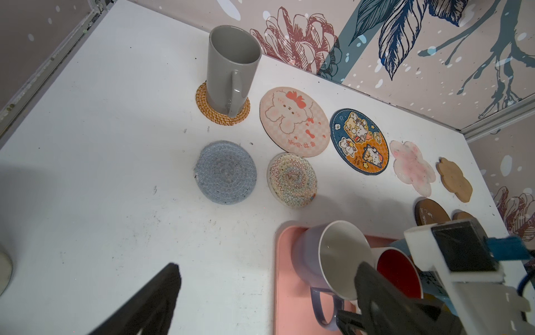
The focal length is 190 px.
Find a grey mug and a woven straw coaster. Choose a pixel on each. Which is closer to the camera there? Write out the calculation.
Grey mug: at (235, 51), depth ≈ 32.3 cm
Woven straw coaster: at (221, 119), depth ≈ 36.2 cm
Depths: 32.3 < 36.2
Closer to the camera: grey mug
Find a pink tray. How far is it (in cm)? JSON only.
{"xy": [296, 321], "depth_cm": 27.1}
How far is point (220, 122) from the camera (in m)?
0.36
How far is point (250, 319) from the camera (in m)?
0.26
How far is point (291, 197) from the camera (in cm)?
34.8
